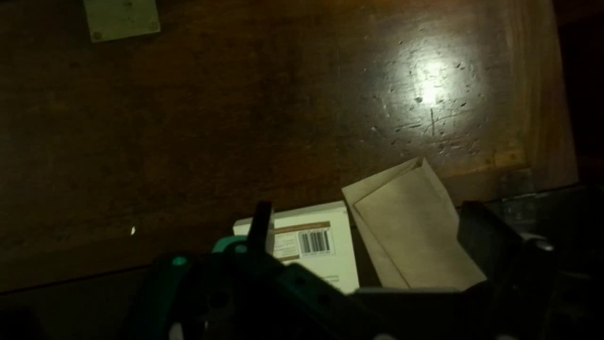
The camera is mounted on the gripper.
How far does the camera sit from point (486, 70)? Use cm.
41.0
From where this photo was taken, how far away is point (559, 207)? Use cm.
42.4
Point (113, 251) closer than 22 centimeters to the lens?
no
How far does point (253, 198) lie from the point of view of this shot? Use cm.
40.6
